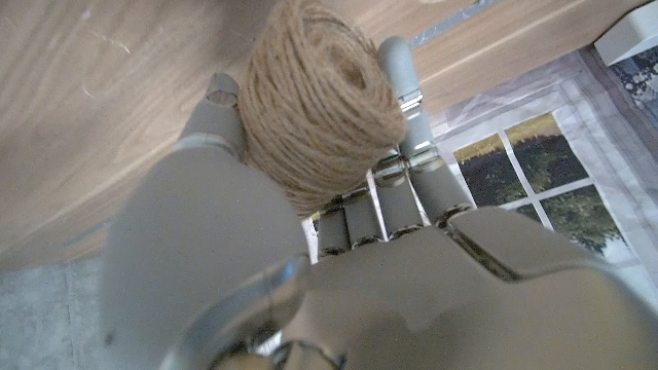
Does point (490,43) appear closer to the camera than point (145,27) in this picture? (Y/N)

N

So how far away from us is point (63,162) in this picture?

24.7 centimetres

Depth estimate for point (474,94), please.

44.4 centimetres

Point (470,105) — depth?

46.1 centimetres

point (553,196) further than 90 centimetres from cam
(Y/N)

N

